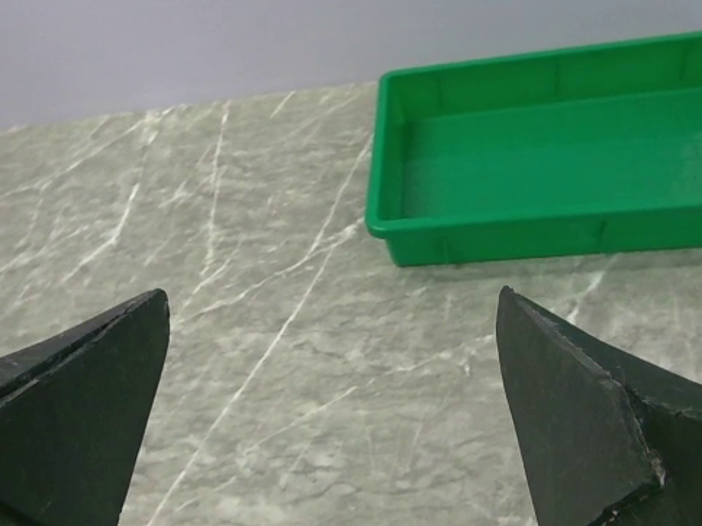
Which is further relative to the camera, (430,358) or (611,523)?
(430,358)

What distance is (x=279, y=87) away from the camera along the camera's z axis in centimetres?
75.3

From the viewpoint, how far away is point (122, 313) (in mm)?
125

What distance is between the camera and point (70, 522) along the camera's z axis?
0.101 meters

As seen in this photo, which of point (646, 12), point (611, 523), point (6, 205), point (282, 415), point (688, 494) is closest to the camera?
point (688, 494)

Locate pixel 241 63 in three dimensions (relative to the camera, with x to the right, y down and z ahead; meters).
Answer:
(-0.143, -0.262, 0.731)

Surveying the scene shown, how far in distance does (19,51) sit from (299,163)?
1.465 feet

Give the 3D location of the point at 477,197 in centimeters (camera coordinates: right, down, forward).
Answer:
(12.1, -6.3, 54.3)

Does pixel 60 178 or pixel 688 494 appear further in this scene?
pixel 60 178

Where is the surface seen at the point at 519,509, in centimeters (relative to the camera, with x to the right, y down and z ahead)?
(10.4, 15.2, 35.7)

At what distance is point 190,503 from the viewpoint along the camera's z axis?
1.315 feet

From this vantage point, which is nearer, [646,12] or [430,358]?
[430,358]

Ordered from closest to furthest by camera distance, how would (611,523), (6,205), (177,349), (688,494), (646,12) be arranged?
(688,494), (611,523), (177,349), (646,12), (6,205)

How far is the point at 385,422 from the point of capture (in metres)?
0.412

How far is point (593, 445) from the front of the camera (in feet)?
0.297

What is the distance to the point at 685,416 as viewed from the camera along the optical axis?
70mm

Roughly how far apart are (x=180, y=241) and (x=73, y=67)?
364mm

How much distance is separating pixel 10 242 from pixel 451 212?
0.502 metres

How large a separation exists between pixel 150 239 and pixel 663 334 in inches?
19.07

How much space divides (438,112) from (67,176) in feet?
1.562

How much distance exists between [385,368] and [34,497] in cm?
36.3

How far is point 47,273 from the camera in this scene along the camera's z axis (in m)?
0.601

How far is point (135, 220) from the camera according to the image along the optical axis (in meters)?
0.628
